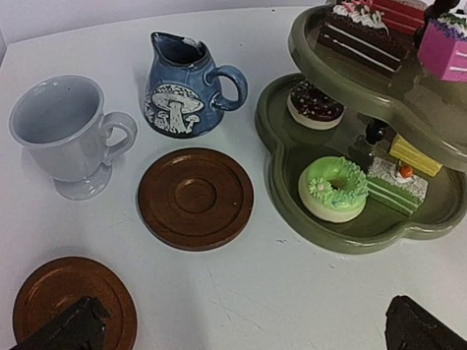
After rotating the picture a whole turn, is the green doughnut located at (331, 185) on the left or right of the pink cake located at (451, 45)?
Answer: Left
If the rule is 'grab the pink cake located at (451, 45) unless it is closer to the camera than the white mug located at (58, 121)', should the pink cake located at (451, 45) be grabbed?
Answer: No
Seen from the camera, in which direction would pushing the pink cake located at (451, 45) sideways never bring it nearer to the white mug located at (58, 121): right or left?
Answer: Right
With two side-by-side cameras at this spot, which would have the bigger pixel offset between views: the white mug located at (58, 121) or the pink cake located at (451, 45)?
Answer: The pink cake
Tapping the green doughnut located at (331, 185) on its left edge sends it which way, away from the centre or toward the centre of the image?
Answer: Away from the centre
